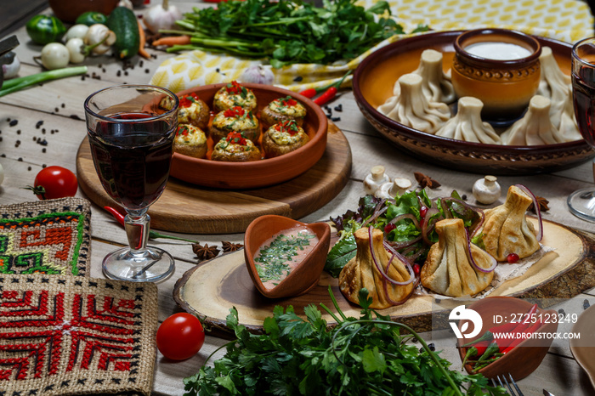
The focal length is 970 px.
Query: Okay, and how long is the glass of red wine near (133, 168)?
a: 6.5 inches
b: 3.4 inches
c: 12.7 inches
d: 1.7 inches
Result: a
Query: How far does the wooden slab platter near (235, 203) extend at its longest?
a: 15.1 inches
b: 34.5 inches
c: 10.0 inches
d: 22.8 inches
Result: c
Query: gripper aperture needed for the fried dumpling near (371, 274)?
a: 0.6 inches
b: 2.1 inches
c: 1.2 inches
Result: b
